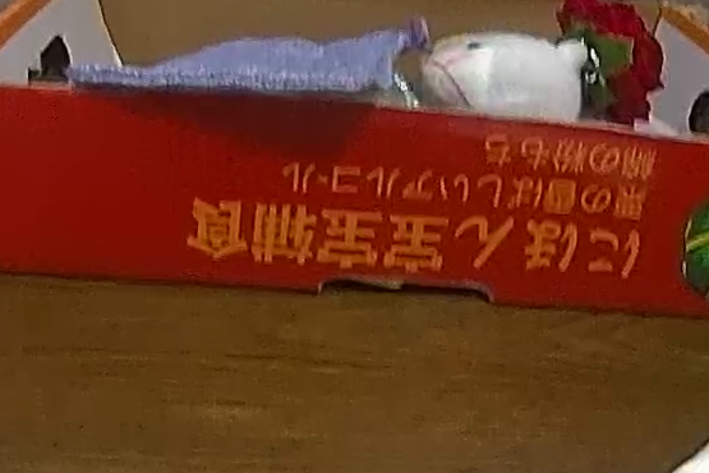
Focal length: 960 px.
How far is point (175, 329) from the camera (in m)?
0.296
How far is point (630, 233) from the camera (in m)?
0.308
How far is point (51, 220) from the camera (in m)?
0.304
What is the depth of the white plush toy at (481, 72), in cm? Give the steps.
Physical size ≈ 5.9 cm
Edges: (422, 68), (583, 80)
Apparent size = sqrt((583 - 422)^2 + (80 - 68)^2) = 161 px
Distance from the camera = focal length * physical size / apparent size = 960 * 5.9 / 161 = 35.2 cm
